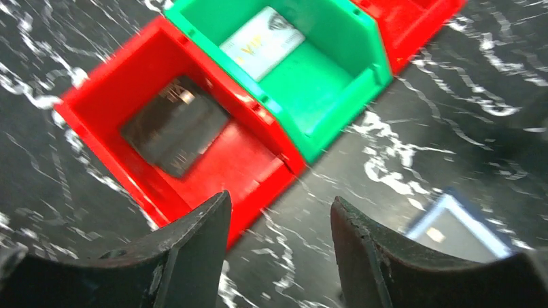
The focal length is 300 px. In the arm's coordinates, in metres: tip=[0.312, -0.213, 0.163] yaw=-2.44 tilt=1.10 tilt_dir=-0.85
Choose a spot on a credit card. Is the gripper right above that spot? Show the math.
Credit card: pixel (267, 39)
Spot straight below the gripper: (286, 216)
Offset right in the picture ≈ -0.021 m
Offset up in the picture ≈ 0.194 m
Picture right, in the arm's axes = (cos(yaw), sin(yaw)) = (cos(-2.44), sin(-2.44)) = (-0.764, -0.645)
Picture up, in the arm's axes = (-sin(yaw), cos(yaw)) = (0.645, -0.764)
Move = offset right × picture right + offset up × picture up = -0.021 × (-0.764, -0.645) + 0.194 × (0.645, -0.764) = (0.141, -0.135) m
New position = tip + move = (0.312, -0.213) + (0.141, -0.135) = (0.453, -0.348) m
Length of the move = √(0.141² + (-0.135)²) = 0.195 m
Lined up (within 0.02 m)? 0.195 ≥ 0.02, so no
